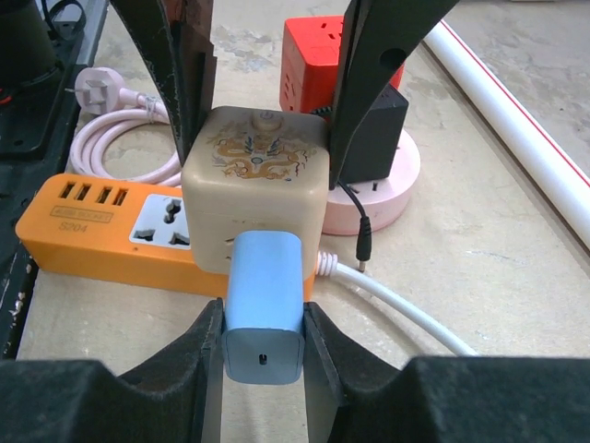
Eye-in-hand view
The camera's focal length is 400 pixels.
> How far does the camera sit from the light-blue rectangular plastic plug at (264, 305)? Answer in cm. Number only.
12.3
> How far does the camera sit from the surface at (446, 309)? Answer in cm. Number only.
22.6
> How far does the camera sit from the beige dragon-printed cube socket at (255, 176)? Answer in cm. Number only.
14.8
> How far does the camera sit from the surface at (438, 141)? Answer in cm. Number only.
32.5
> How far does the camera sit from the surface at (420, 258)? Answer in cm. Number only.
24.7
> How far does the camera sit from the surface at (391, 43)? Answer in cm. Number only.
11.8
